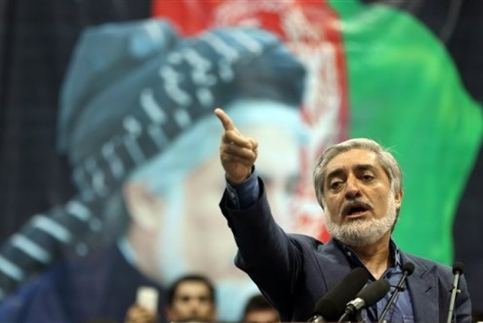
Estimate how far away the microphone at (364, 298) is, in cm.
444.5
